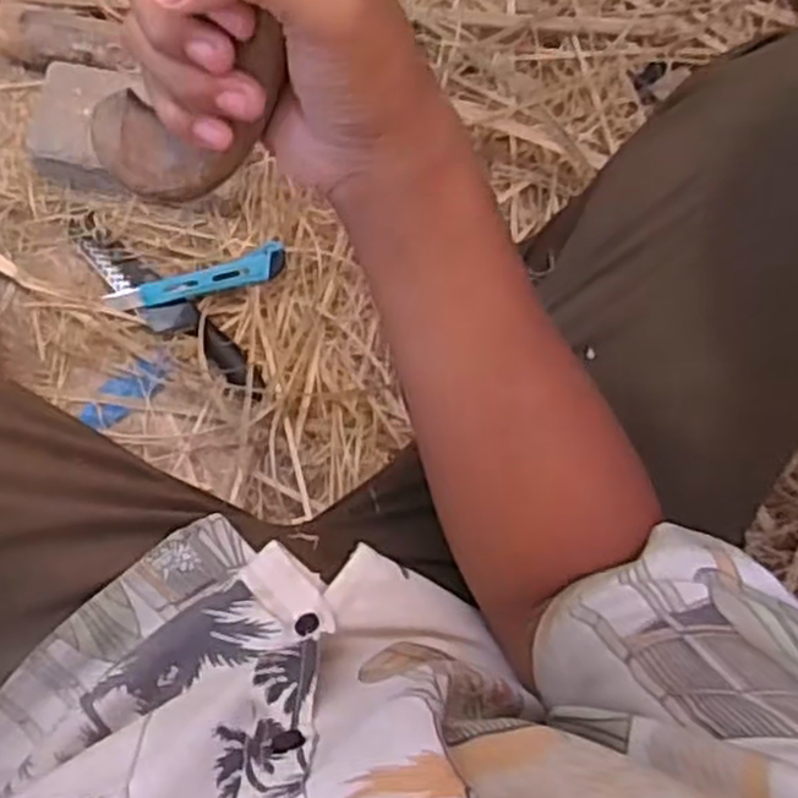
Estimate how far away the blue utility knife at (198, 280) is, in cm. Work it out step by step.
Edges: (109, 306), (284, 249)
Physical size across the line of sight ≈ 17.5 cm
Size in the image = √((284 - 109)² + (306 - 249)²) = 184 px
Focal length ≈ 880 px
Distance from the camera = focal length · physical size / size in the image = 880 · 17.5 / 184 = 83.7 cm
